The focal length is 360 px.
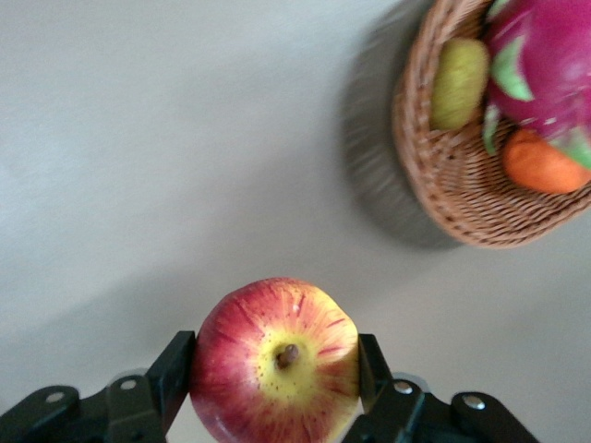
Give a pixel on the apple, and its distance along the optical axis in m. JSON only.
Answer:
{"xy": [277, 360], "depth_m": 0.131}

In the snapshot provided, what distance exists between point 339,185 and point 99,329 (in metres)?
0.237

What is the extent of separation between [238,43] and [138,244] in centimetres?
17.4

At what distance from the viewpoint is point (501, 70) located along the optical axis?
264 mm

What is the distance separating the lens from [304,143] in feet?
1.000

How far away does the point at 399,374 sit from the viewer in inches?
16.01

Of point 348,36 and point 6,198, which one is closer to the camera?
point 6,198

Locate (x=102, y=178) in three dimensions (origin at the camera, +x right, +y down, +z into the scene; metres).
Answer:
(-0.145, -0.035, 0.264)

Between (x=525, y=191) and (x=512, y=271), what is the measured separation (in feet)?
0.379

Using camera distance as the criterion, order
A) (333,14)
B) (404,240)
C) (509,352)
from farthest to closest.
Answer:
(509,352)
(404,240)
(333,14)

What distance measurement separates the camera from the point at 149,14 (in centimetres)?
24.7

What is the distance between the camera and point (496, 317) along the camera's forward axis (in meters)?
0.435

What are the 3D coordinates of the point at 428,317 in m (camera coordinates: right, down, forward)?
(0.147, 0.104, 0.401)

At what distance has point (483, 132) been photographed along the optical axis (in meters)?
0.337

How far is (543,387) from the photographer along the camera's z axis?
1.641ft

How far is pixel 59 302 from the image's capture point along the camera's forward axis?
0.906 feet

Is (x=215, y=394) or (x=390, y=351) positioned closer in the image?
(x=215, y=394)

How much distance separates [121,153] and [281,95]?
13.0 cm
